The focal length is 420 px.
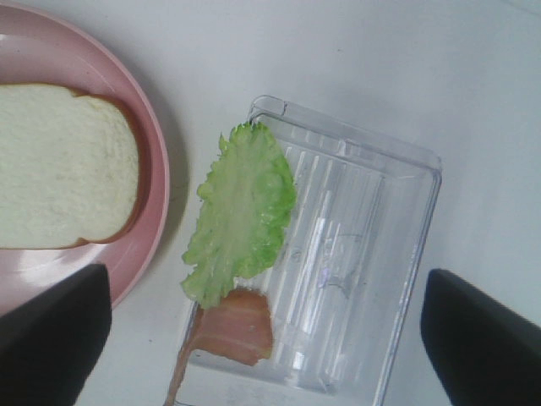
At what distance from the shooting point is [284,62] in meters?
0.306

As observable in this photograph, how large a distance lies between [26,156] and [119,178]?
0.176 ft

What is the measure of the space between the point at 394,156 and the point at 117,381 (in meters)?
0.250

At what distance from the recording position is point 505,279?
0.343 meters

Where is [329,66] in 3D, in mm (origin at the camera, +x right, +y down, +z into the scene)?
(43, -90, 313)

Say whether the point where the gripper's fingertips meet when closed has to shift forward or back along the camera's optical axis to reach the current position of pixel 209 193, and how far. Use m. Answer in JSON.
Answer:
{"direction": "forward", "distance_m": 0.093}

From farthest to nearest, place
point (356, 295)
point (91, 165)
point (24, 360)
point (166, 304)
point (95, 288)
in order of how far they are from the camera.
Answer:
1. point (356, 295)
2. point (166, 304)
3. point (91, 165)
4. point (95, 288)
5. point (24, 360)

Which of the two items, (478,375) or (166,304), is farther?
(166,304)

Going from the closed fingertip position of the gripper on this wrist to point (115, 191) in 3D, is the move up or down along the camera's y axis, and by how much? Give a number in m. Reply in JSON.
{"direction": "up", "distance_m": 0.029}

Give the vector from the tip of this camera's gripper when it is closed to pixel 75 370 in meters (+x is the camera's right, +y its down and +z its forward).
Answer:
(-0.046, 0.011, -0.021)

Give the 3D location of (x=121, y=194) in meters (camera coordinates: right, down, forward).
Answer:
(-0.093, 0.004, 0.266)

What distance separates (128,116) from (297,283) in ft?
0.543

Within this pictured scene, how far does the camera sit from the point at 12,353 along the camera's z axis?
7.5cm

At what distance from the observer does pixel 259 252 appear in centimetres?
29.7

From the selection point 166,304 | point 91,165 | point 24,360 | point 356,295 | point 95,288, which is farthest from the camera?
point 356,295

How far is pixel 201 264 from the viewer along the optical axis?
226mm

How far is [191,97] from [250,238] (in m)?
0.106

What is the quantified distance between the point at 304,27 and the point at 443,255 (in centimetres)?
20.4

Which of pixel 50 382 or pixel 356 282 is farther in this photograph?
pixel 356 282

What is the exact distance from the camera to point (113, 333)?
0.289 metres

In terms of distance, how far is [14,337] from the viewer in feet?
0.257

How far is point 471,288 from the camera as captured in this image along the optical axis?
0.105 metres

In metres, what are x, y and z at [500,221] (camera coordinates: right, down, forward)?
(0.184, 0.027, 0.341)

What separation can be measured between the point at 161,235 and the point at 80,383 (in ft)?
0.537

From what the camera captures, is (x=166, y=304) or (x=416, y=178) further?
(x=416, y=178)

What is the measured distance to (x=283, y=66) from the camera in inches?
12.06

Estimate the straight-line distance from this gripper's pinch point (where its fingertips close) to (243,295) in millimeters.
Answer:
186
